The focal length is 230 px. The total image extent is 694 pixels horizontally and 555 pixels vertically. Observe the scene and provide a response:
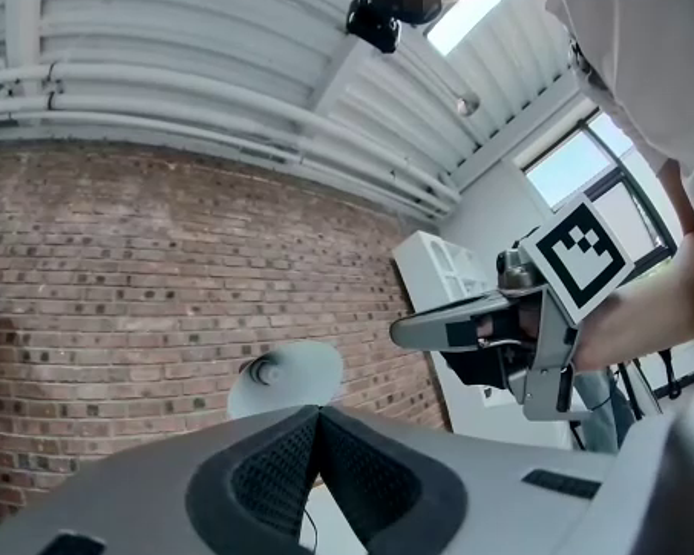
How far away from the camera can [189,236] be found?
922 mm

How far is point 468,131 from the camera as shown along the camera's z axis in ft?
7.190

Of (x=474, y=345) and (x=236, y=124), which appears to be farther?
(x=236, y=124)

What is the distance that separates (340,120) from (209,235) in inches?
58.14

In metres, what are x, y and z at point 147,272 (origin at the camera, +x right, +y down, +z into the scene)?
(-0.796, -0.032, 0.734)

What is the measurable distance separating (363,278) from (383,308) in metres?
0.236

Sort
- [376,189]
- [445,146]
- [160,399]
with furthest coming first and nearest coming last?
[445,146] → [376,189] → [160,399]

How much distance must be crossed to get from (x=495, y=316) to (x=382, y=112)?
7.141 ft

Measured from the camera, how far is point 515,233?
219.7 centimetres

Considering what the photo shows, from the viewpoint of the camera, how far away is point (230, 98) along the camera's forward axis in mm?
994

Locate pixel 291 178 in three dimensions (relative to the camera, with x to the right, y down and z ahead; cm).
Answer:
(-39.8, -74.5, 163.3)

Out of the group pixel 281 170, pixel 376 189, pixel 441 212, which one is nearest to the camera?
pixel 281 170

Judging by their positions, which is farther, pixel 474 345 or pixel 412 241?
pixel 412 241

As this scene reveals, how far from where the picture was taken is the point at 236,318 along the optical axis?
2.915 feet

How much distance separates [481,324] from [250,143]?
1583 millimetres

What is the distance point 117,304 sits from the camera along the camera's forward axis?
0.607 metres

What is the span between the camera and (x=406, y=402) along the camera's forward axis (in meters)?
1.209

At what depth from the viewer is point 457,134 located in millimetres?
2194

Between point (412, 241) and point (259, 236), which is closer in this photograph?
point (259, 236)

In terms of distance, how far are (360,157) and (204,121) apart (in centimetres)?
121.1

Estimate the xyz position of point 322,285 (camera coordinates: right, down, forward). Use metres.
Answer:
(-0.134, 0.046, 1.266)

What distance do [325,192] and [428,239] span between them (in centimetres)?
86.2

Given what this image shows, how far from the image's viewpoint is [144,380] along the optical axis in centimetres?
56.3
